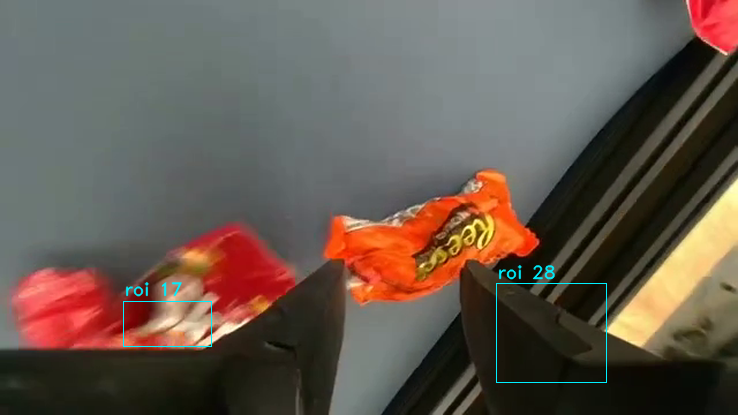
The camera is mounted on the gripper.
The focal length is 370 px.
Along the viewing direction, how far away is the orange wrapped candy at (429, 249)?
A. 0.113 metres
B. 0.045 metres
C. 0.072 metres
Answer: A. 0.113 metres
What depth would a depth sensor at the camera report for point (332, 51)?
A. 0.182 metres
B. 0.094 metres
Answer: B. 0.094 metres
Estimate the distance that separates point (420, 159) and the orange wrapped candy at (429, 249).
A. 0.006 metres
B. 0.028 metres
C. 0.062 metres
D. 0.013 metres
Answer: B. 0.028 metres
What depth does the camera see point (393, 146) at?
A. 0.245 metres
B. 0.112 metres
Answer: B. 0.112 metres
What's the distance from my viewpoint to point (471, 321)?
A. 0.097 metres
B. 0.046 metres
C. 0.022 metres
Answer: A. 0.097 metres
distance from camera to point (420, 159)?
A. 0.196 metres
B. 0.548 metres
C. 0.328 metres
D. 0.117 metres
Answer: D. 0.117 metres
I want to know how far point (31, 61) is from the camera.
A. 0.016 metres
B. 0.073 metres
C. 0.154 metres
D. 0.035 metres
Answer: B. 0.073 metres
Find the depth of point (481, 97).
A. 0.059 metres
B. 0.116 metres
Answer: B. 0.116 metres
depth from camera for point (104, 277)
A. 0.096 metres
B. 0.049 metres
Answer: A. 0.096 metres
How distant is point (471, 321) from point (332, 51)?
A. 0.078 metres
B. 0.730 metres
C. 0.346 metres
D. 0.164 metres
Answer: A. 0.078 metres
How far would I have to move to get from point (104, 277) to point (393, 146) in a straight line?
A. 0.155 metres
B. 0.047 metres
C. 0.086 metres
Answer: C. 0.086 metres
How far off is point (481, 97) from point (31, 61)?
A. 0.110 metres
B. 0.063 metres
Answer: A. 0.110 metres
